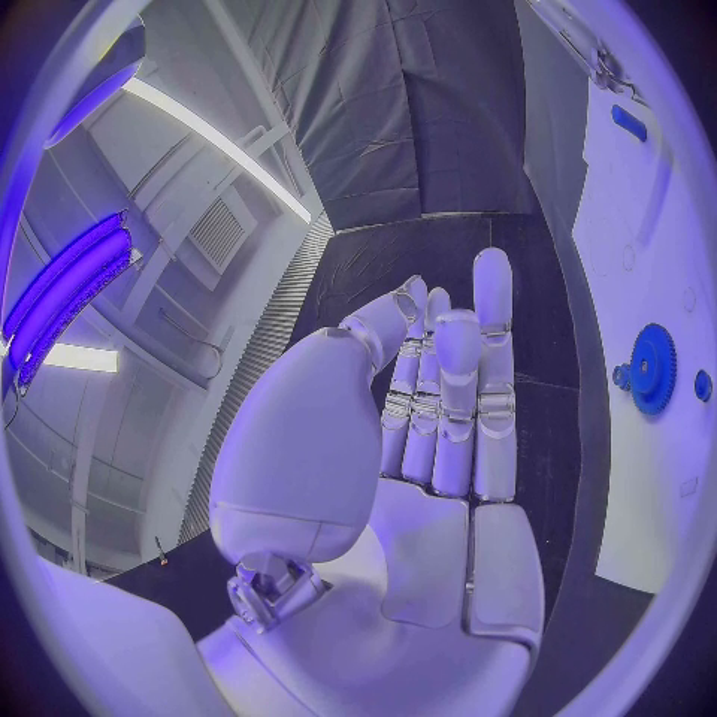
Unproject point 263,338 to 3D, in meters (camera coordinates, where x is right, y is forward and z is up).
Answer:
(-0.685, 1.313, 0.115)

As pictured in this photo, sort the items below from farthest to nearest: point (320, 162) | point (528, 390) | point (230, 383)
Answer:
point (230, 383)
point (320, 162)
point (528, 390)

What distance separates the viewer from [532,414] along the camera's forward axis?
55.0cm

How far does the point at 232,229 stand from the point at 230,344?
0.858 meters

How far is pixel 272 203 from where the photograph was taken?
1736mm

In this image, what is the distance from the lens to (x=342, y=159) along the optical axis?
978mm

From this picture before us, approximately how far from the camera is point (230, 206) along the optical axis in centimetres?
140.4

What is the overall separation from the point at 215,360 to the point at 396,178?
1644 mm

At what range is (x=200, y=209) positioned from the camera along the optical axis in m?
1.107

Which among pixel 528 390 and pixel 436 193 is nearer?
pixel 528 390

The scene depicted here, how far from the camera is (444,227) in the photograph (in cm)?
96.9

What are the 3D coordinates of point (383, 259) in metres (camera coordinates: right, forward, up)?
(0.115, 1.055, 0.437)

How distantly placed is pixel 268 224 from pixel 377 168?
1.314 metres

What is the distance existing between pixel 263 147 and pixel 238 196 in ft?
1.527

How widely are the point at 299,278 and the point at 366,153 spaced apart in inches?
32.32

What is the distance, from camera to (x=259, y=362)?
1.232 metres

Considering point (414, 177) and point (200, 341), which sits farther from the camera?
point (200, 341)

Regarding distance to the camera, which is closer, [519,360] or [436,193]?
[519,360]

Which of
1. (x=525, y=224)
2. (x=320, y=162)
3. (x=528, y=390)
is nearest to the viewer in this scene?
(x=528, y=390)

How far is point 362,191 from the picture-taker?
3.631ft

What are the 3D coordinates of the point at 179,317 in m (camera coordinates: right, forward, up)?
(-1.477, 1.242, 0.270)

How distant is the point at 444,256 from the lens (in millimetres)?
891

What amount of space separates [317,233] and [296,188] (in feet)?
2.947
